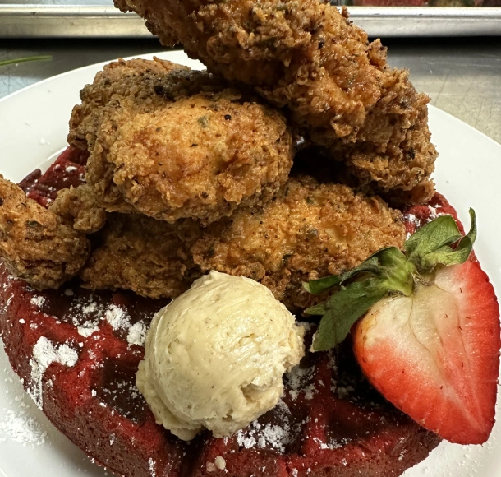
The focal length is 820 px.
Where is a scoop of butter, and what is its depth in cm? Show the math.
Position in the image: (218, 357)
Endpoints: (158, 423), (273, 296)
Apparent size = sqrt((273 - 158)**2 + (423 - 296)**2) = 171 px
True size ~ 4.7 cm
Distance = focal length * true size / apparent size = 820 * 4.7 / 171 = 22.5 cm
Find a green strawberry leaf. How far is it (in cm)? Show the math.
Position in the image: (385, 276)
Endpoints: (313, 339), (474, 220)
Apparent size = sqrt((474 - 313)**2 + (339 - 220)**2) = 200 px
True size ~ 5.6 cm
Distance = focal length * true size / apparent size = 820 * 5.6 / 200 = 23.0 cm
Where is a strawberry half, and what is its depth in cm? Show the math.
Position in the image: (423, 329)
Endpoints: (383, 248), (480, 442)
Apparent size = sqrt((480 - 383)**2 + (442 - 248)**2) = 217 px
True size ~ 6.0 cm
Distance = focal length * true size / apparent size = 820 * 6.0 / 217 = 22.7 cm
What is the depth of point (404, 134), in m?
0.242
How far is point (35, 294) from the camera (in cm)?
25.8
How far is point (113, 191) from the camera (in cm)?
22.1
